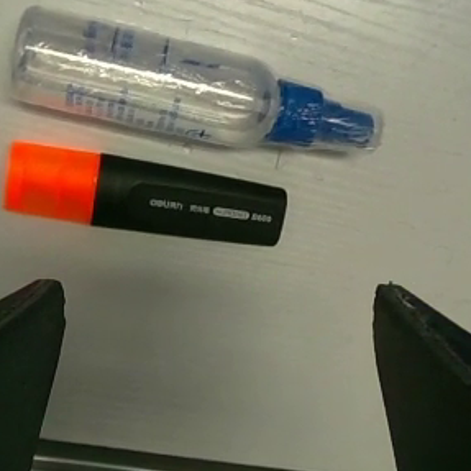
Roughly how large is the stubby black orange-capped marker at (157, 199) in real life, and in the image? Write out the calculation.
True span ≈ 10.4 cm
Edge pixels: (6, 174), (283, 220)
Span in the image = sqrt((283 - 6)^2 + (220 - 174)^2) = 281 px
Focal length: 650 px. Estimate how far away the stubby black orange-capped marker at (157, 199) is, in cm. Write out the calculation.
Depth = focal length * true span / span in the image = 650 * 10.4 / 281 = 24.1 cm
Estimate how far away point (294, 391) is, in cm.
28.3
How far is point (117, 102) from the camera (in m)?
0.216
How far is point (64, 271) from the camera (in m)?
0.255
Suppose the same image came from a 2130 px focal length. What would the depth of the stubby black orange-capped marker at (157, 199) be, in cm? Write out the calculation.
Depth = focal length * true span / span in the image = 2130 * 10.4 / 281 = 78.8 cm
